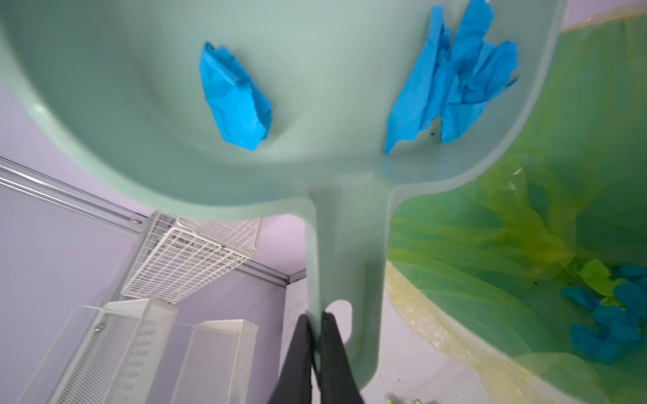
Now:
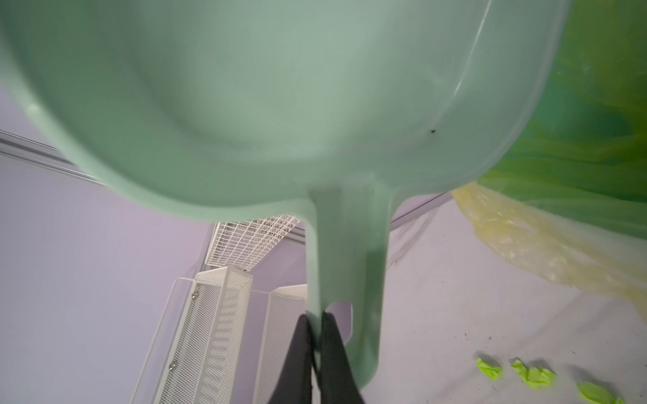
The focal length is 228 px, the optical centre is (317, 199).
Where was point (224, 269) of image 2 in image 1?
[145, 300]
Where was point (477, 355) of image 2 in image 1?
[388, 396]
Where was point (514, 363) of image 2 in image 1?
[414, 403]
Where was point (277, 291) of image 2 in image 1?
[204, 324]
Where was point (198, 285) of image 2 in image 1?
[106, 315]
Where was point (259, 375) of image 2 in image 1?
out of view
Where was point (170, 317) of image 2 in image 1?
[59, 355]
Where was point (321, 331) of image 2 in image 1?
on the gripper
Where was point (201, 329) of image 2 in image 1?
[100, 369]
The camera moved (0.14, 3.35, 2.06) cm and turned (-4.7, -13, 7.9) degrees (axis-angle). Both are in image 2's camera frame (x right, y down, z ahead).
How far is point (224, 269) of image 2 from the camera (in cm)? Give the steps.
In image 1: (145, 300)
Lens distortion: small
With the camera's turn undone = (145, 300) rotated by (4.7, 13, -7.9) degrees = (230, 284)
Disparity in y = 284 − 269 = 15 px
Pixels from centre = 284 − 199 = 85 px
Depth = (focal length × move down − pixels from centre × move ahead) ÷ disparity = (228 × 3.35 − 85 × 2.06) ÷ 15 = (763.8 − 175.1) ÷ 15 = 588.7 ÷ 15 = 39.2 cm
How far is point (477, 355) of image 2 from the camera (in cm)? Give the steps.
In image 1: (388, 396)
Lens distortion: small, but non-square pixels can throw off triangulation
Depth ≈ 33.8 cm
